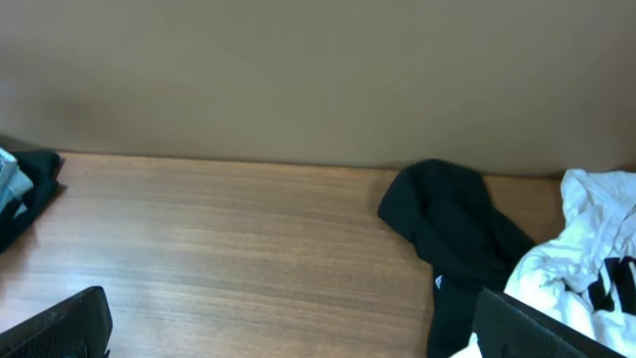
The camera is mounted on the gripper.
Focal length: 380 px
Tell me if the point at x=405, y=312 is nearer to the camera than 1100 mm. Answer yes or no.
Answer:
yes
What depth would a depth sensor at the camera report for the point at x=58, y=210?
Answer:
The camera is 644 mm from the point at x=58, y=210.
does the point at x=227, y=69 sit closer to the lens than the point at x=372, y=213 does
Answer yes or no.
Answer:
yes
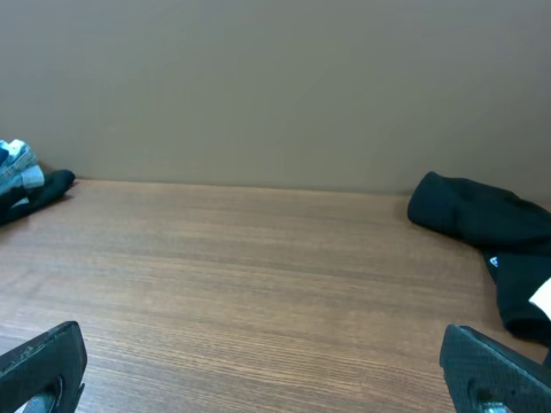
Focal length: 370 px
Tell me if the point at x=499, y=166 is nearer to the camera than 400 mm. Answer yes or no.
Answer:
no
What depth would a depth sensor at the camera report for the point at x=209, y=380?
Answer:
The camera is 303 mm from the point at x=209, y=380.
does the point at x=150, y=348 sit closer to the lens than the point at x=543, y=173 does
Answer yes or no.
Answer:
yes
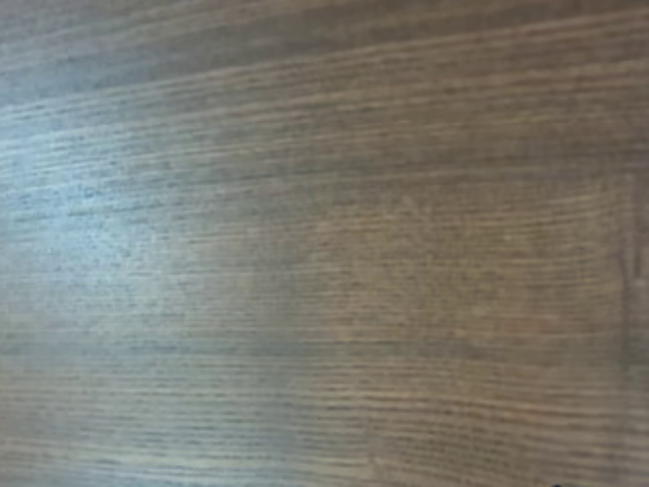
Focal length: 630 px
Tell me if the point at x=230, y=186 is nearer to the camera than 480 mm. Answer yes or no.
Answer:
yes
What depth would a depth sensor at the camera report for the point at x=143, y=30?
Answer:
The camera is 221 mm from the point at x=143, y=30.
does the point at x=57, y=258 sit closer to the lens than the point at x=449, y=51 does
Answer yes or no.
Answer:
no
